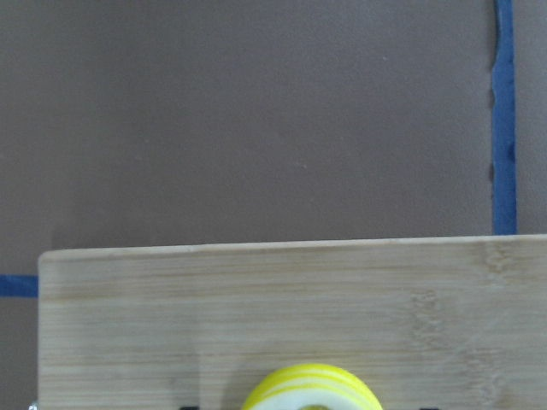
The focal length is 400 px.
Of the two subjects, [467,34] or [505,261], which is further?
[467,34]

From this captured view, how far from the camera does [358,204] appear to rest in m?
0.178

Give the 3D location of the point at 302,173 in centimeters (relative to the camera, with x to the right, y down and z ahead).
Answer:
(1.3, -1.4, 18.0)

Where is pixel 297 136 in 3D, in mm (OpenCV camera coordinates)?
(10, -31, 181)

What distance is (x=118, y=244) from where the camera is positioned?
0.596 feet

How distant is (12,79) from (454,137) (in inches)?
8.24

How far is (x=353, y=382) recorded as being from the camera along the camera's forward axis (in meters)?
0.149

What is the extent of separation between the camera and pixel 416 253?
157mm

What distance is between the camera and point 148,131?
0.606ft

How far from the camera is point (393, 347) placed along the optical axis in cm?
15.5

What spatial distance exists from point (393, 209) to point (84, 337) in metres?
0.141

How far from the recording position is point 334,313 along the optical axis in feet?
0.514

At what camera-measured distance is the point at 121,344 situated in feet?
0.521

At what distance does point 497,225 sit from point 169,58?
0.168 m

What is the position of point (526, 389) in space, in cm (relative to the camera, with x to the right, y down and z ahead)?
(9.8, 7.3, 15.3)

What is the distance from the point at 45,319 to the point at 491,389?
0.590ft

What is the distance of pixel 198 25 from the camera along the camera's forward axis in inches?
7.35

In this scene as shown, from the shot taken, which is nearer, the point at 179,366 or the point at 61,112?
the point at 179,366

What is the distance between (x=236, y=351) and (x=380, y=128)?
11.5 cm

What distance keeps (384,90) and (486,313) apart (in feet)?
0.341

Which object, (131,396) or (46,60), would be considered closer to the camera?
(131,396)
